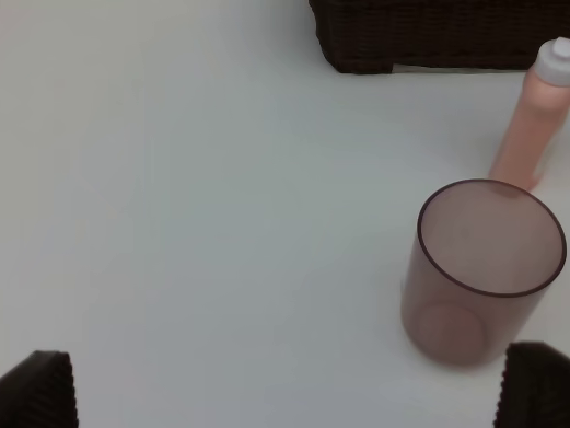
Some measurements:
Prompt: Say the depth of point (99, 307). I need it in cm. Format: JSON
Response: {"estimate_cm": 41}

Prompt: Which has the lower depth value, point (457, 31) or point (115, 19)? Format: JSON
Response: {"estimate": "point (457, 31)"}

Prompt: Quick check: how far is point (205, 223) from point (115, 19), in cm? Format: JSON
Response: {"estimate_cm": 26}

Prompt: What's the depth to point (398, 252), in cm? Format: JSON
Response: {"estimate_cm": 44}

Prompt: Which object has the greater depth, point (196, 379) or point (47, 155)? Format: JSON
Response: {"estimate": "point (47, 155)"}

